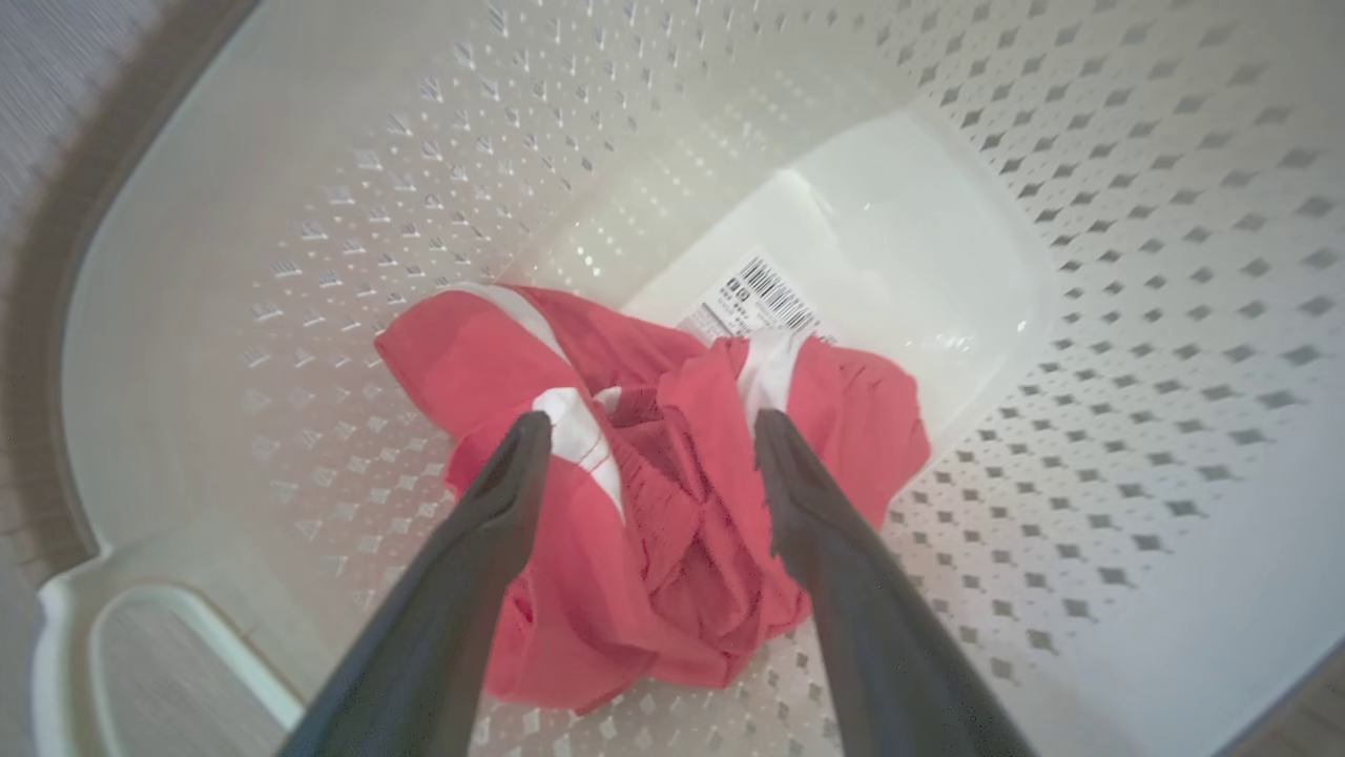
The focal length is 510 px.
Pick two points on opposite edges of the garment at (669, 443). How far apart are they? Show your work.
Real size ≈ 14.7 cm
Endpoints: (630, 318), (742, 669)
Size in the image = √((742 − 630)² + (669 − 318)²) = 368 px
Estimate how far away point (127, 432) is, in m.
0.12
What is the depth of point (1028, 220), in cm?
19.8
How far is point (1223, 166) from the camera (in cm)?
13.0
